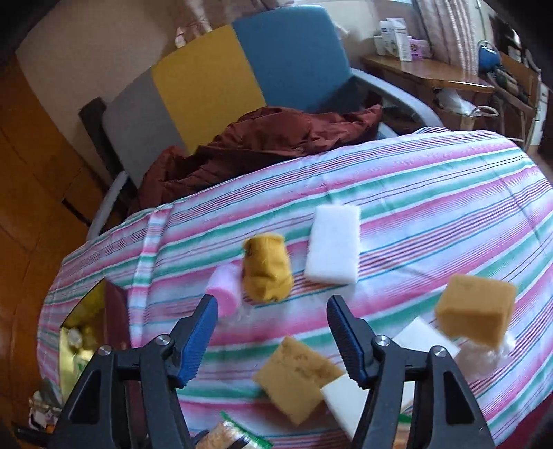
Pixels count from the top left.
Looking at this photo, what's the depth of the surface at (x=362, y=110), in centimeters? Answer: Somewhere near 42.5 centimeters.
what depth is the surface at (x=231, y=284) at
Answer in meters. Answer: That's 0.193 meters.
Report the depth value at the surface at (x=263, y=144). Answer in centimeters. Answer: 43.2 centimeters.
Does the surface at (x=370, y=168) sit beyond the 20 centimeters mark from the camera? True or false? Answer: True
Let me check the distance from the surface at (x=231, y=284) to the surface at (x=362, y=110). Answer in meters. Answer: Somewhere around 0.511 meters.
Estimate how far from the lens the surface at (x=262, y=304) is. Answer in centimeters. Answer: 23.6 centimeters, roughly.
